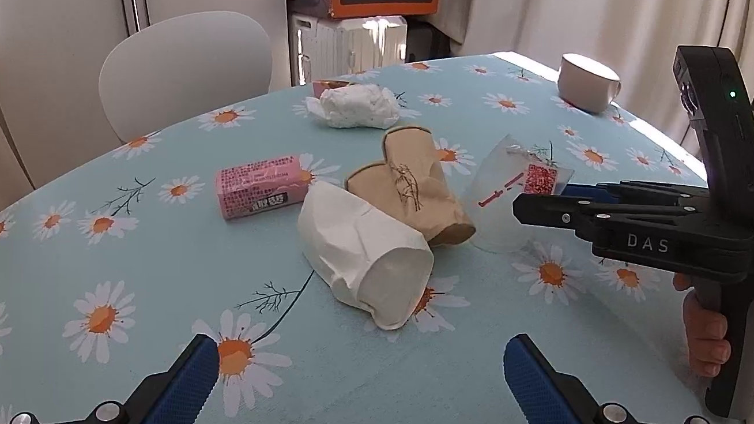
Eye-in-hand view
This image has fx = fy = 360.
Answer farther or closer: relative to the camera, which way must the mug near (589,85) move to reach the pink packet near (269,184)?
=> Closer.
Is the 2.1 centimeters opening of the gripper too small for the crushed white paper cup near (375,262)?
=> Yes.
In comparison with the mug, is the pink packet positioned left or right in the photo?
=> Left.
